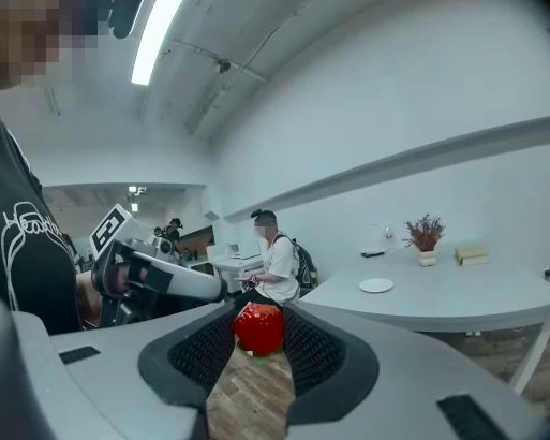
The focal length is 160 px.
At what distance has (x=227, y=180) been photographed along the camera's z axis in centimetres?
256.4

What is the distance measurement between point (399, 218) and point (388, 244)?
22.7 centimetres

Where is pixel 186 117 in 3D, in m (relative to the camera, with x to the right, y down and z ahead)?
(-1.533, -1.840, 2.363)

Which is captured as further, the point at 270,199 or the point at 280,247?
the point at 270,199

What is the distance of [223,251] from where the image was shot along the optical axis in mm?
2374

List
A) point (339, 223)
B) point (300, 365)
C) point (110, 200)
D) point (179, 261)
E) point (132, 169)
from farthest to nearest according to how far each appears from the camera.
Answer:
point (110, 200) > point (179, 261) > point (132, 169) > point (339, 223) > point (300, 365)

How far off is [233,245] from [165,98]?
250.1cm

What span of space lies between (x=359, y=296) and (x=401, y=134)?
3.849 ft

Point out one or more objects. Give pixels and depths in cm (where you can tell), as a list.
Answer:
- small potted plant (424,237)
- red strawberry (258,326): 9.2 cm
- tan block (472,255)

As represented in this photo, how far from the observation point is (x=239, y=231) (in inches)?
104.70

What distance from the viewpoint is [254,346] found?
9.0 cm

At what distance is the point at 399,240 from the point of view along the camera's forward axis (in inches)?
45.74

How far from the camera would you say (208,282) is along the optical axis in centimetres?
14.1

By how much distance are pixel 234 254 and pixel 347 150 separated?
196.6cm

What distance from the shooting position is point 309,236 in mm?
1776

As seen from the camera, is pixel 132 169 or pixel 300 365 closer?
pixel 300 365

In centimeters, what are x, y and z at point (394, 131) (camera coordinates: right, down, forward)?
(90.4, -66.9, 100.9)

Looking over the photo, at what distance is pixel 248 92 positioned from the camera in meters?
1.983
